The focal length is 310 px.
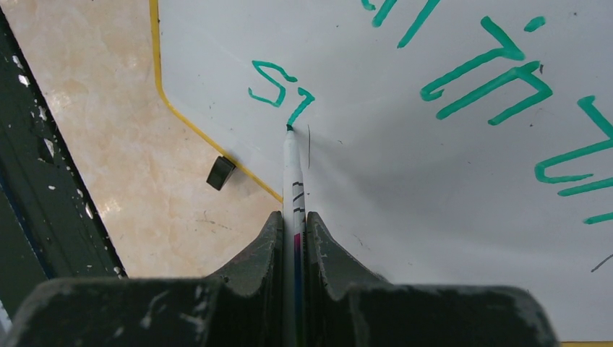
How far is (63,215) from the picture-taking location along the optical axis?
0.279 meters

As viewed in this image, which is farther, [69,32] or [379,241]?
[69,32]

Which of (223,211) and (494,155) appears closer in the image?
(494,155)

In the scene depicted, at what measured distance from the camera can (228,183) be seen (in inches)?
10.48

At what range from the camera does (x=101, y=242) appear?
0.279m

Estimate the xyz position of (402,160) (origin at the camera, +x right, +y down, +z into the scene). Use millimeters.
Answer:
(45, -7, 148)

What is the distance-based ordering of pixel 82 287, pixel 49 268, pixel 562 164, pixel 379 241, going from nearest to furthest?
pixel 82 287 < pixel 562 164 < pixel 379 241 < pixel 49 268

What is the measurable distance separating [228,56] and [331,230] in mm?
134

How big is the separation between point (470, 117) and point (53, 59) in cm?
32.8

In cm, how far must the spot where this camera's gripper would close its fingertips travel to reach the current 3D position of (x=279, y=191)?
8.3

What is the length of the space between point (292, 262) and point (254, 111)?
4.26 inches

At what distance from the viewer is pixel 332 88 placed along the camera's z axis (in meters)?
0.142

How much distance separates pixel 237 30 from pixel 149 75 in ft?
0.496

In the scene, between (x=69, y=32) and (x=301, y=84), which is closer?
(x=301, y=84)

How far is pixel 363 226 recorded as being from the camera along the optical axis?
0.659ft

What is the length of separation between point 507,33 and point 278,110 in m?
0.109

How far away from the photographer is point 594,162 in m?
0.103

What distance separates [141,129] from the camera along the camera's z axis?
0.267 meters

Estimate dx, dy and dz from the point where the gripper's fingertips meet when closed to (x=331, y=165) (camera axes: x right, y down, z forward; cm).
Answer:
(1.8, -2.6, 2.9)

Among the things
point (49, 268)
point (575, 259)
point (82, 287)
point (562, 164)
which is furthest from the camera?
point (49, 268)

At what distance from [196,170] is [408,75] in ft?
0.661

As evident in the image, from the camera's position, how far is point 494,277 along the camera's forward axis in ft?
0.542

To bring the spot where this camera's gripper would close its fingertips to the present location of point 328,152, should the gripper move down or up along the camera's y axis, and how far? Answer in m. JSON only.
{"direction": "up", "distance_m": 0.033}

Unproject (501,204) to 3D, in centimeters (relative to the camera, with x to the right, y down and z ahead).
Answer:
(8.4, 1.2, 13.4)

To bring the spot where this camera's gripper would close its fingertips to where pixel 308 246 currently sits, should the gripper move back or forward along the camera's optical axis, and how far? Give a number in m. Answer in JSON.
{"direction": "back", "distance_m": 0.049}

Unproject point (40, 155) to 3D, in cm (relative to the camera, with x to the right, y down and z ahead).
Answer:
(-23.7, -1.8, 27.5)

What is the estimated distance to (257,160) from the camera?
21.7cm
